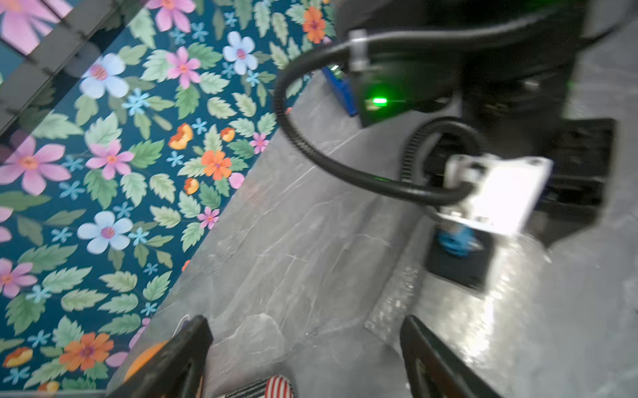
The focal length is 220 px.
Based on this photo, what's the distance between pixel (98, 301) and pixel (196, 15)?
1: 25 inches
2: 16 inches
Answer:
1
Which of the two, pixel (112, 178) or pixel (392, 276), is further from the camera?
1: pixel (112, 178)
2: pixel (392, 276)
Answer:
1
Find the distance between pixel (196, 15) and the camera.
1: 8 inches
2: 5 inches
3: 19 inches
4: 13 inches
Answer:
3
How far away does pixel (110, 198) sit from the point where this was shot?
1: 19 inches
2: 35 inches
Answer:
1
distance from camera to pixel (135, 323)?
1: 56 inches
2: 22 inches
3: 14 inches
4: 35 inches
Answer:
2
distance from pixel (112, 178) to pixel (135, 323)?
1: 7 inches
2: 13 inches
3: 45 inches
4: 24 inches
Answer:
2
